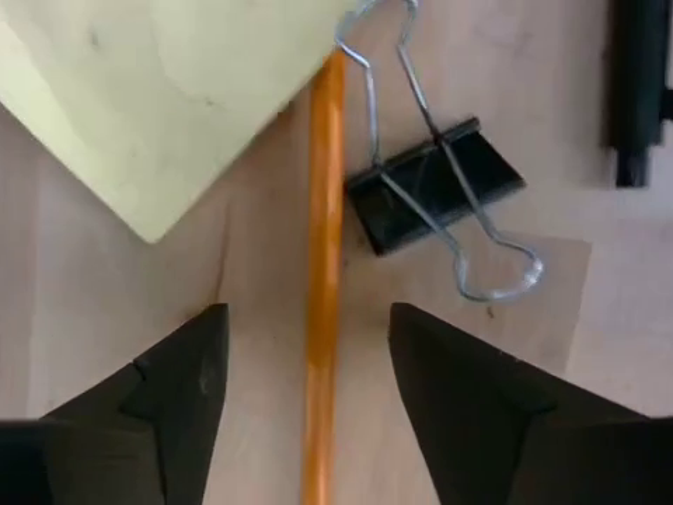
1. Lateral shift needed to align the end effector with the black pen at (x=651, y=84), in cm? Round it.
right 7 cm
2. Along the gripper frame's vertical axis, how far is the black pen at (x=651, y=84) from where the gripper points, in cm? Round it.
up 5 cm
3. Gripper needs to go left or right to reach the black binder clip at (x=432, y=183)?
right
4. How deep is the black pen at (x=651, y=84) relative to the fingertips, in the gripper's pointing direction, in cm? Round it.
about 1 cm
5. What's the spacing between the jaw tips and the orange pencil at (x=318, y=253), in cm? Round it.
about 2 cm
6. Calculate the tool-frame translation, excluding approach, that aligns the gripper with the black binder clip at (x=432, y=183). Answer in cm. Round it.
right 2 cm and up 3 cm
